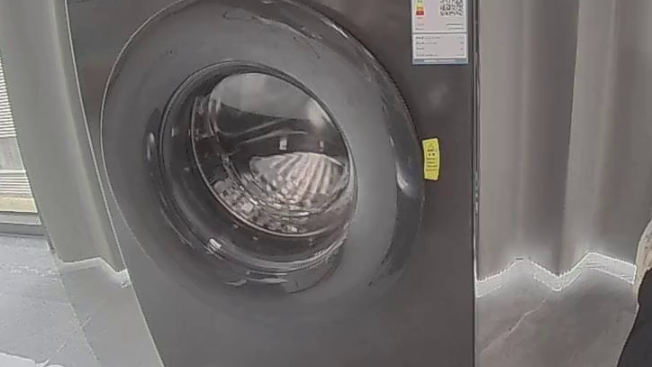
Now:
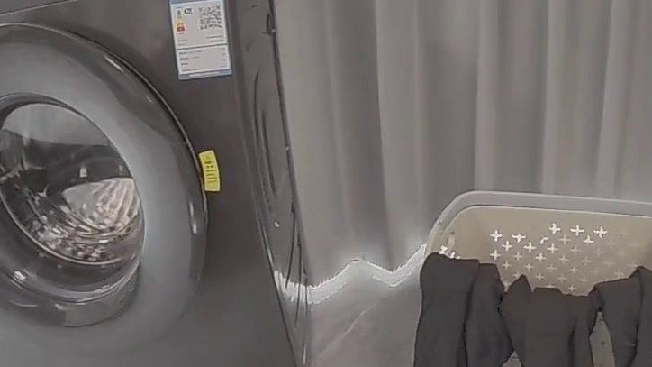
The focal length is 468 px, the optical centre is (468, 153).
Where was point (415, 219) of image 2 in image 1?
[587, 225]
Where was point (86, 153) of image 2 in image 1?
[283, 125]
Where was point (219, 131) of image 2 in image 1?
[444, 119]
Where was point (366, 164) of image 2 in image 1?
[548, 165]
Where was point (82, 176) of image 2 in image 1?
[280, 148]
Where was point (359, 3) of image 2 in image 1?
[561, 2]
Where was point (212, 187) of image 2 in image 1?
[431, 175]
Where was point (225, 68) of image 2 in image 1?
[462, 57]
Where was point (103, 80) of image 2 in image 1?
[336, 57]
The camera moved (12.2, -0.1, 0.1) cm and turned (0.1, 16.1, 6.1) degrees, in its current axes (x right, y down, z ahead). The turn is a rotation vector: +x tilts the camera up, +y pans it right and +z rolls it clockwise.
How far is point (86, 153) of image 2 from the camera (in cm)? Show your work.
Match in image 1: (283, 125)
Lens distortion: too large to triangulate
Depth by eye ≈ 57.9 cm
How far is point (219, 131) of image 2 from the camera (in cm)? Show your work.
Match in image 1: (444, 119)
Lens distortion: too large to triangulate
Depth by eye ≈ 54.3 cm
